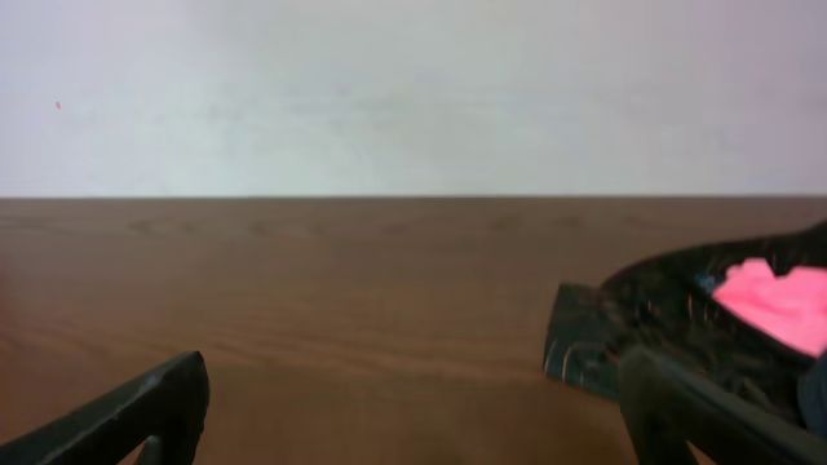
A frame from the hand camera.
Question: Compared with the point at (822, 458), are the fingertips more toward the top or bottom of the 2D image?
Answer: Top

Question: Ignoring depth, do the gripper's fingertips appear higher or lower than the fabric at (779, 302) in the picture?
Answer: Lower

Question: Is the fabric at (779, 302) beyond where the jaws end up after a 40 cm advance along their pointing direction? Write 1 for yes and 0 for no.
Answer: 0

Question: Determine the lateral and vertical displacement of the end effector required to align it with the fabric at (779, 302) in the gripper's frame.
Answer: Right by 31.2 cm, down by 13.0 cm

